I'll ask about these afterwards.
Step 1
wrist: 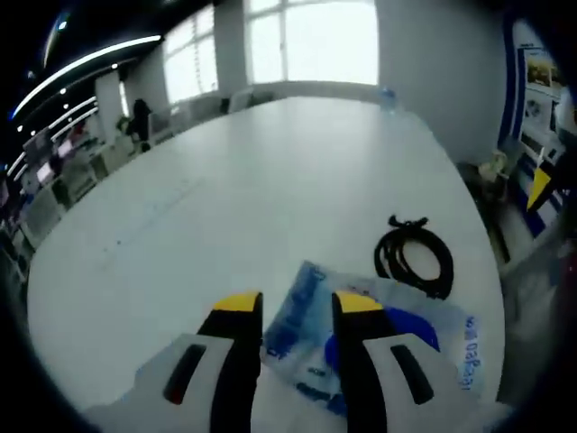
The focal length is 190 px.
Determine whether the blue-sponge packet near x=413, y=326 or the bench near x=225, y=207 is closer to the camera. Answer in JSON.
{"answer": "blue-sponge packet"}
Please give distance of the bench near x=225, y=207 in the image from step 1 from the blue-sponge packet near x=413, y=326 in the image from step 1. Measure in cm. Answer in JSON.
{"answer_cm": 29.5}
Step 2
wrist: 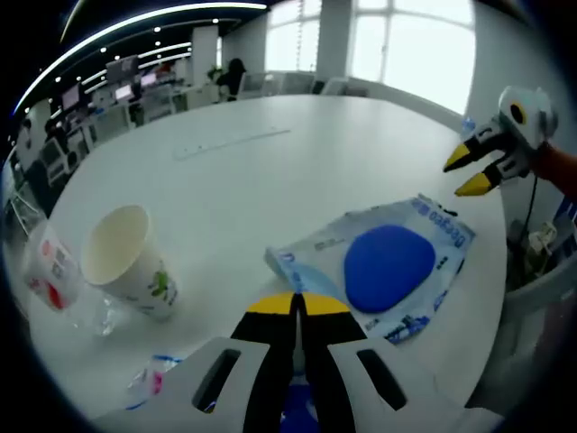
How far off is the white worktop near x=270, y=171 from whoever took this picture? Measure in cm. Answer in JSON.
{"answer_cm": 30.0}
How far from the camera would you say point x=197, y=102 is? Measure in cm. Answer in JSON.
{"answer_cm": 226.9}
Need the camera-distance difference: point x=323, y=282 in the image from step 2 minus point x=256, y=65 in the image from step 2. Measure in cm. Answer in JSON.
{"answer_cm": -347.6}
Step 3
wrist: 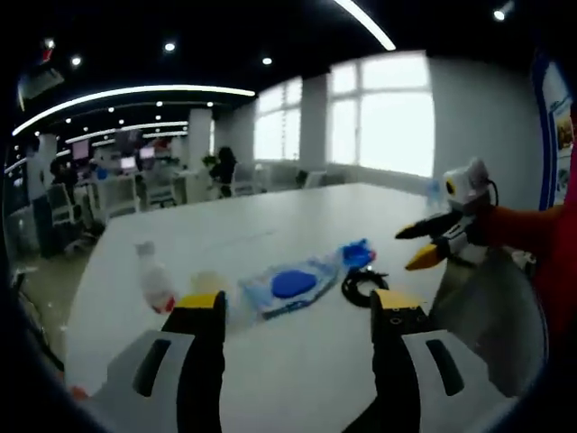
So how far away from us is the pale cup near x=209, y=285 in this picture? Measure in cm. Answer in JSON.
{"answer_cm": 27.5}
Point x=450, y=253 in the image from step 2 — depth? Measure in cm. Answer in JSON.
{"answer_cm": 15.4}
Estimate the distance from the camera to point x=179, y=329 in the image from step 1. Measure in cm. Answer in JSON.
{"answer_cm": 14.0}
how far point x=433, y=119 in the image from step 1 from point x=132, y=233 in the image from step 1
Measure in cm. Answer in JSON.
{"answer_cm": 244.7}
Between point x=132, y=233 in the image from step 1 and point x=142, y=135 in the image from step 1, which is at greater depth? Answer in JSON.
{"answer": "point x=142, y=135 in the image from step 1"}
